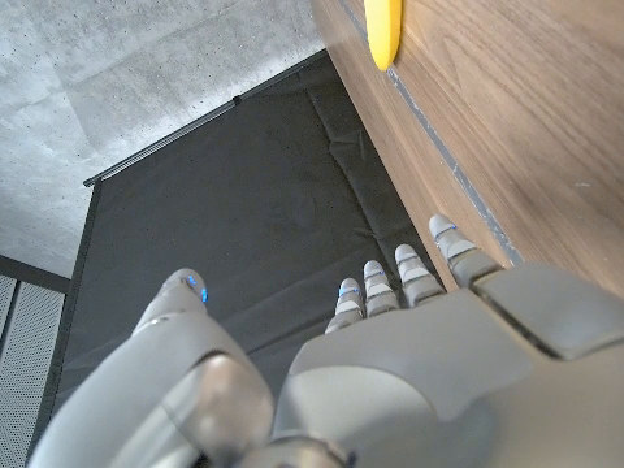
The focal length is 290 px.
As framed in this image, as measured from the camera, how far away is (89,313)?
0.742m

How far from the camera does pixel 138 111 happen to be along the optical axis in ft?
3.263

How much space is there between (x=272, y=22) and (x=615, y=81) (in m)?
0.974

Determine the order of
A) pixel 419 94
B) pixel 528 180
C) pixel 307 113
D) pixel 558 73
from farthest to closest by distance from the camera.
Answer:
1. pixel 307 113
2. pixel 419 94
3. pixel 528 180
4. pixel 558 73

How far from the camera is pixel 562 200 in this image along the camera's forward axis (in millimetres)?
158

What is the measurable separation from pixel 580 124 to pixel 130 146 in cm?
121.3

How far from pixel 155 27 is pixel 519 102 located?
99.9 cm

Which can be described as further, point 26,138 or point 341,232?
point 26,138

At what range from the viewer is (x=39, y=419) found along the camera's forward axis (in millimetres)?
633

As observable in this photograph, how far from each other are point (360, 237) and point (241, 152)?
0.458 metres

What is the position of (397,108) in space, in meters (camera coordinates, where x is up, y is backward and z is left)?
(0.162, -0.403, -0.122)

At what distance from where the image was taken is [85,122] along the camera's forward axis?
3.253 feet

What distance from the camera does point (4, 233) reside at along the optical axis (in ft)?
3.907

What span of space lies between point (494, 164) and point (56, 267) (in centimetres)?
164.9

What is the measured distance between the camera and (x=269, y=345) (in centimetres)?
52.9

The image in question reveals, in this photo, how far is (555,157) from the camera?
6.00 inches

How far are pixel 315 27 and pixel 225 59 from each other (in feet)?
0.961

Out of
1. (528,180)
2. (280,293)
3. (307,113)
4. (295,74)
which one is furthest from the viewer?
(295,74)

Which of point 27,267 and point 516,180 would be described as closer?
point 516,180

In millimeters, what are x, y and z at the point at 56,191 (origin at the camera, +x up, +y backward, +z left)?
(135, -1120, 899)

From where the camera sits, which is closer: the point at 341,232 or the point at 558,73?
the point at 558,73

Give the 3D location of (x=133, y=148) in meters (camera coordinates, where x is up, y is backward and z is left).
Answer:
(0.268, -1.068, 0.609)

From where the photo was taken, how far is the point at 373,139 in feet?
2.106
